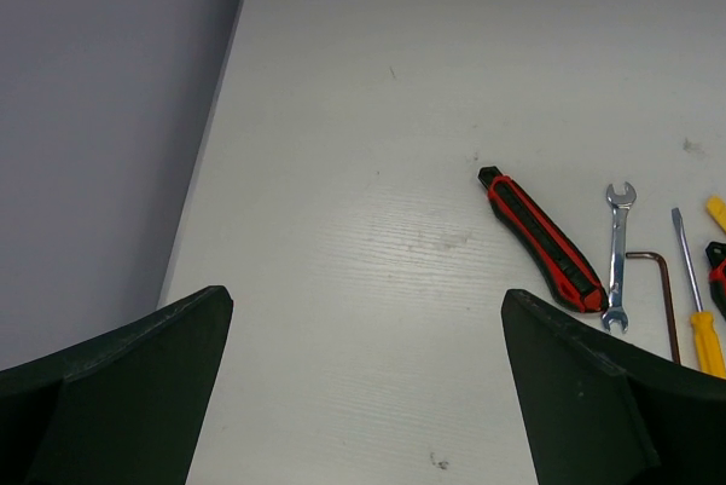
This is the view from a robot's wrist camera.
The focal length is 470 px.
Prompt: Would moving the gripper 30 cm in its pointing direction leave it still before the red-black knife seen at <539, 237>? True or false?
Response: false

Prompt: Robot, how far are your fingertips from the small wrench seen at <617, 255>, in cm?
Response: 33.1

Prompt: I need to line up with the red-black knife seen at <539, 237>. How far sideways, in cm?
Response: 14.0 to the right

